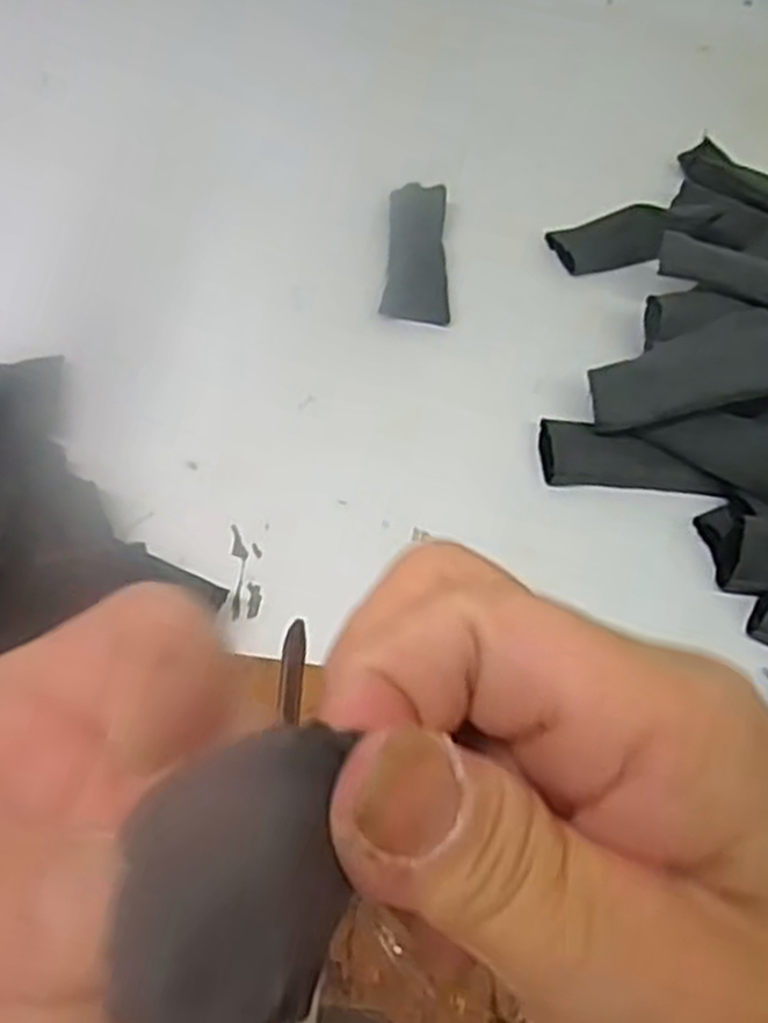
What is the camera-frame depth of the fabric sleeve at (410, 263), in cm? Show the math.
Edges: (418, 183), (408, 322)
Physical span parallel to the image plane ≈ 8.7 cm
Span in pixels = √((418 − 408)² + (322 − 183)²) = 139 px
Focal length ≈ 900 px
Distance from the camera = focal length × physical span ÷ span in pixels = 900 × 8.7 ÷ 139 = 56.3 cm
